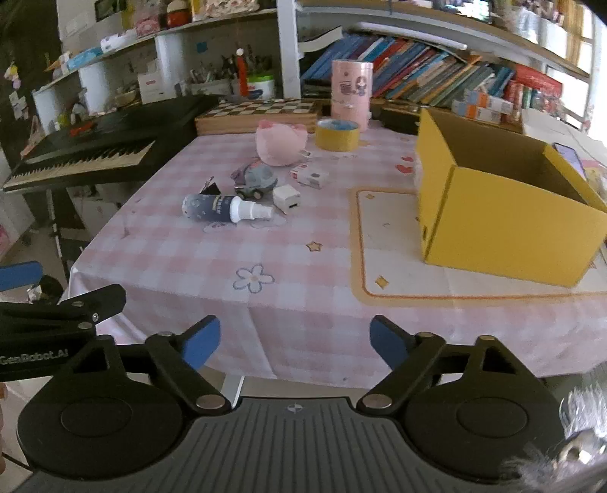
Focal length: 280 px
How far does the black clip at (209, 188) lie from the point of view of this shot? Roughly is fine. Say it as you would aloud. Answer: three hundred eighty-five millimetres
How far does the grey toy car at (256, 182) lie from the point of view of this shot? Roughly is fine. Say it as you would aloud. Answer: three hundred sixty millimetres
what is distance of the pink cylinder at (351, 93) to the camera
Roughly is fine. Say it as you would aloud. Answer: five hundred nine millimetres
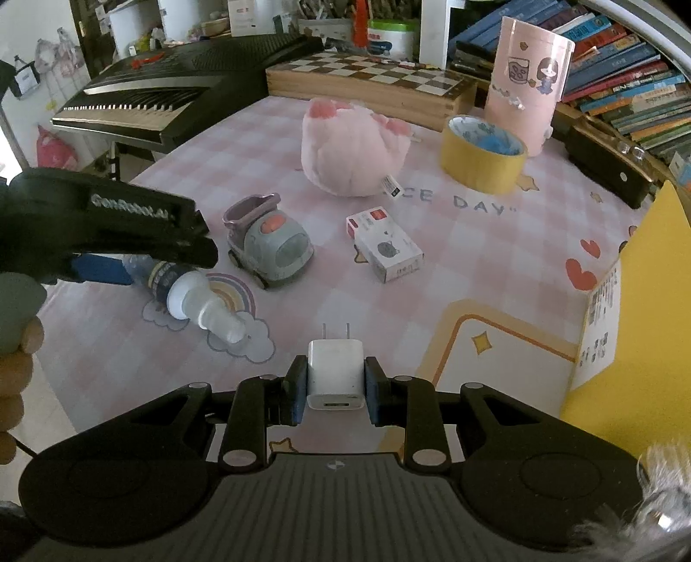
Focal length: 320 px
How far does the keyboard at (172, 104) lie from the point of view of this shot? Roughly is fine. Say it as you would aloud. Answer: four hundred twelve millimetres
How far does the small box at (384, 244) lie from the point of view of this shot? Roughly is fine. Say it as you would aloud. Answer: two hundred nine millimetres
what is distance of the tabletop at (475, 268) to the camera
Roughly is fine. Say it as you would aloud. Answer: two hundred fourteen millimetres
